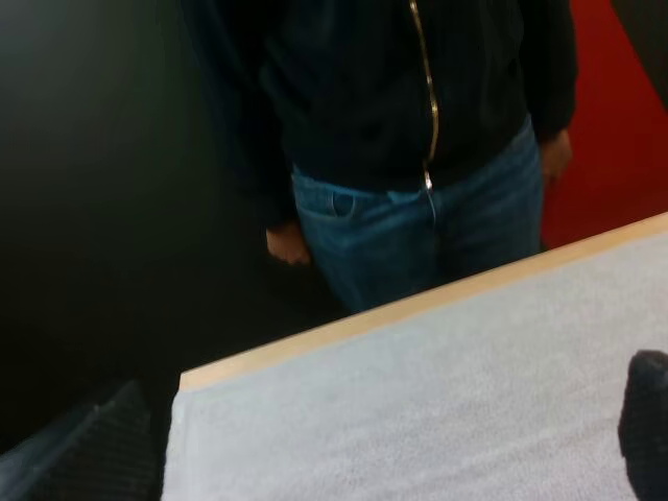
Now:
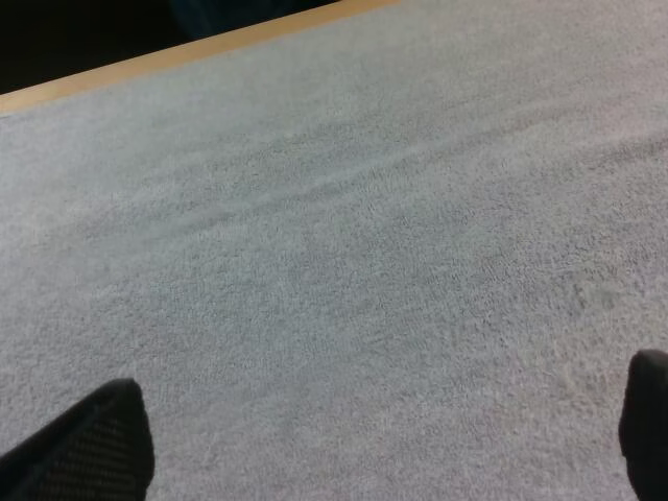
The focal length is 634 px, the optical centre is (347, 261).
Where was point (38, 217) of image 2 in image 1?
[240, 487]
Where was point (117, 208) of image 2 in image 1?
[302, 481]
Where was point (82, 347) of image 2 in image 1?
out of view
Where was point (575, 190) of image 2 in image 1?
out of view
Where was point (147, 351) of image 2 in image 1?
out of view
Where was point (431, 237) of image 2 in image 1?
out of view
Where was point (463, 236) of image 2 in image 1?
out of view
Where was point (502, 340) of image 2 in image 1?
out of view
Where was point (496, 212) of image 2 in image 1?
out of view
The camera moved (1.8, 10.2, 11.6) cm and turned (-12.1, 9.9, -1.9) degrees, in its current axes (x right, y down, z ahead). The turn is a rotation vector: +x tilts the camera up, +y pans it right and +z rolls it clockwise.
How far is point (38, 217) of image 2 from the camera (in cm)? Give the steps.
Match in image 1: (240, 487)
Lens distortion: small
With the camera's turn undone = (240, 487) rotated by (12.1, -9.9, 1.9) degrees = (126, 346)
Parallax in y = 346 - 217 = 129 px
Pixels from centre = 346 - 261 = 85 px
Depth = (focal length * move down - pixels from centre * move ahead) / parallax = (634 * 10.2 - 85 * 11.6) / 129 = (6466.8 - 986) / 129 = 5480.8 / 129 = 42.5 cm
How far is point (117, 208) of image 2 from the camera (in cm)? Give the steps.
Match in image 1: (302, 481)
Lens distortion: small
With the camera's turn undone = (302, 481) rotated by (12.1, -9.9, 1.9) degrees = (189, 340)
Parallax in y = 340 - 208 = 132 px
Pixels from centre = 340 - 261 = 79 px
Depth = (focal length * move down - pixels from centre * move ahead) / parallax = (634 * 10.2 - 79 * 11.6) / 132 = (6466.8 - 916.4) / 132 = 5550.4 / 132 = 42.0 cm
